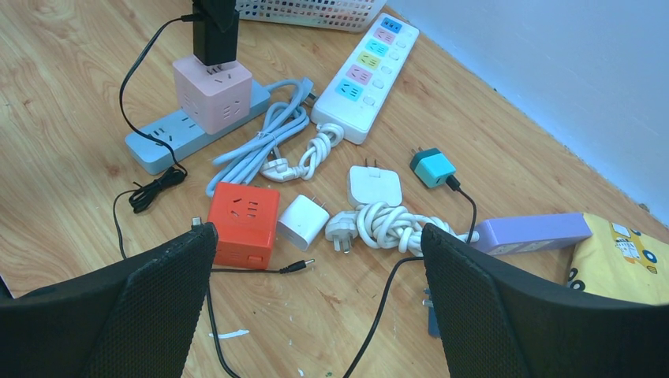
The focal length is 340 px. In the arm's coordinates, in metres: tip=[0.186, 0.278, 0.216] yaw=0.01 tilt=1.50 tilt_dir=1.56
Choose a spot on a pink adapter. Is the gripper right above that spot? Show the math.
Pink adapter: at (212, 94)
Going straight down, the gripper lands at: (269, 334)
Offset right in the image ≈ -0.087 m
Offset up in the image ≈ 0.196 m
Image right, in the arm's axes = (cos(yaw), sin(yaw)) = (cos(0.01), sin(0.01)) = (1.000, 0.010)
Image up, in the arm's axes = (-sin(yaw), cos(yaw)) = (-0.010, 1.000)
Move = offset right × image right + offset up × image up = -0.087 × (1.000, 0.010) + 0.196 × (-0.010, 1.000) = (-0.089, 0.195) m
New position = tip + move = (0.186, 0.278) + (-0.089, 0.195) = (0.097, 0.473) m
Distance to move = √((-0.089)² + 0.195²) = 0.214 m
Lined up (within 0.02 m)? 0.214 ≥ 0.02, so no
